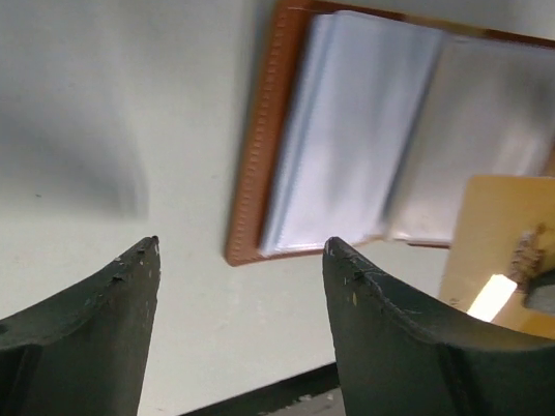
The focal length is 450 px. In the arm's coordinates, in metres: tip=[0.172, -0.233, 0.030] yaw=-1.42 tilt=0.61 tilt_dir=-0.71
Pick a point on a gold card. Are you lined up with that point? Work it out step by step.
Gold card: at (536, 224)
Where the gripper would land if lowered straight down: (209, 216)
Gap right in the picture ≈ 0.093 m
Gap up in the picture ≈ 0.005 m
Picture right, in the arm's axes = (cos(yaw), sin(yaw)) = (cos(-1.42), sin(-1.42)) = (0.150, -0.989)
Picture up, in the arm's axes = (-sin(yaw), cos(yaw)) = (0.989, 0.150)
Move = gap right * picture right + gap up * picture up = 0.093 * (0.150, -0.989) + 0.005 * (0.989, 0.150) = (0.019, -0.091) m
Target = tip + move = (0.172, -0.233) + (0.019, -0.091) = (0.191, -0.324) m
Distance to move = sqrt(0.019^2 + (-0.091)^2) = 0.093 m
Lined up (within 0.02 m)? 0.093 >= 0.02, so no
